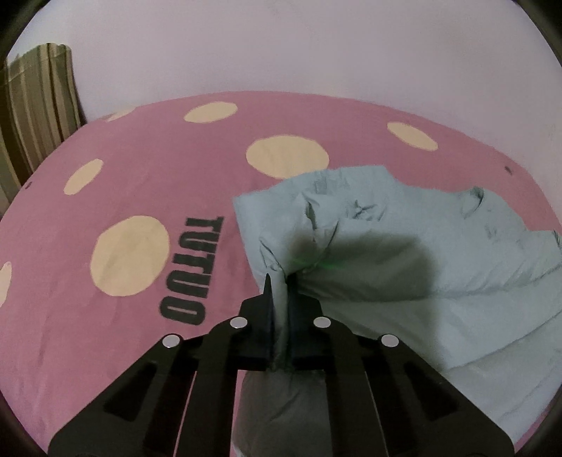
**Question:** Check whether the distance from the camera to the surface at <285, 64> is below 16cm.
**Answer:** No

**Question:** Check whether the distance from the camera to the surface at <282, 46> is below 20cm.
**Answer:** No

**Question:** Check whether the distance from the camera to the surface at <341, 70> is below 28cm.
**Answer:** No

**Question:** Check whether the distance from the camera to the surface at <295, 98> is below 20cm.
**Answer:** No

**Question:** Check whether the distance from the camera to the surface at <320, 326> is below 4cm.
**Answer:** No

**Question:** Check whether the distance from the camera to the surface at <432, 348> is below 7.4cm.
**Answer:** No

